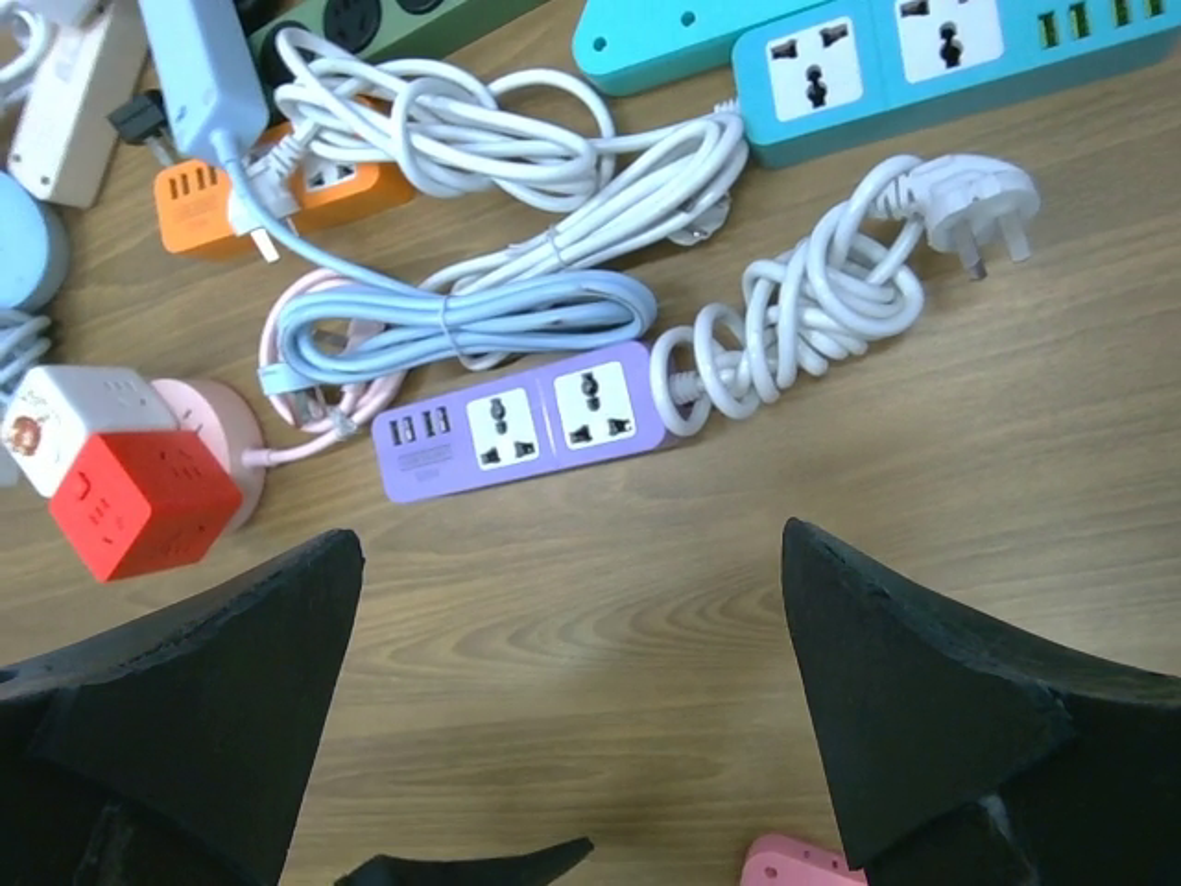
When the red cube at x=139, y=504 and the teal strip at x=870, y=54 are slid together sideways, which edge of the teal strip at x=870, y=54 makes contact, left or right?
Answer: left
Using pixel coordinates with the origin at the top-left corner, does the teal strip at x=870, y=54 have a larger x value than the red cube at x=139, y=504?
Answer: yes
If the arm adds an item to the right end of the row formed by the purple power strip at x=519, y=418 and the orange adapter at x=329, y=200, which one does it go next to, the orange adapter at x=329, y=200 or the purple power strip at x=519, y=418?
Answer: the purple power strip
